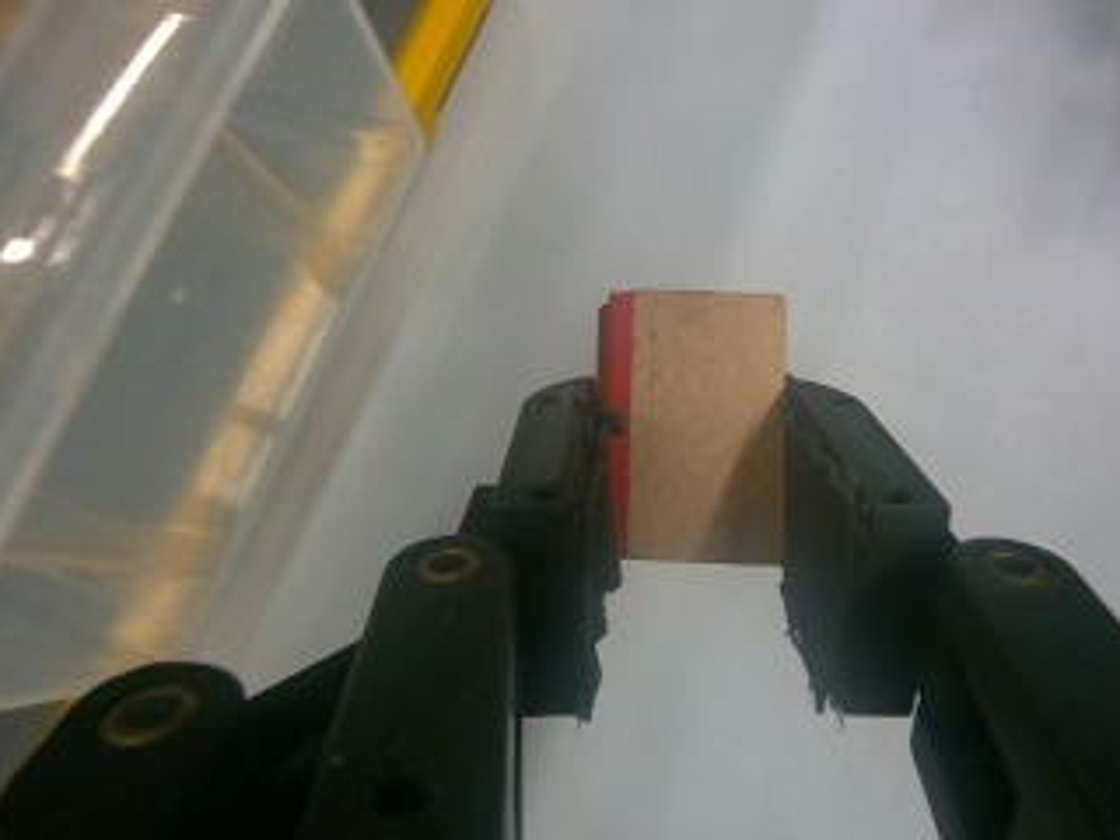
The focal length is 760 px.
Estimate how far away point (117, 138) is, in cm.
16.2
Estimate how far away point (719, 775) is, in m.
0.233
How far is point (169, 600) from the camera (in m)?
0.239
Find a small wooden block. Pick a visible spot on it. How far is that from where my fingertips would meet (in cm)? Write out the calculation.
Where the fingertips would meet: at (680, 471), depth ≈ 11.4 cm
Small wooden block: at (701, 341), depth ≈ 8.6 cm
Forward = object depth - fingertip depth = 8.6 - 11.4 = -2.8 cm
Right of the fingertips ≈ 0.0 cm
Down from the fingertips ≈ -1.6 cm
Distance = √(forward² + right² + down²) = √((-2.8)² + 0.0² + (-1.6)²) = 3.2 cm
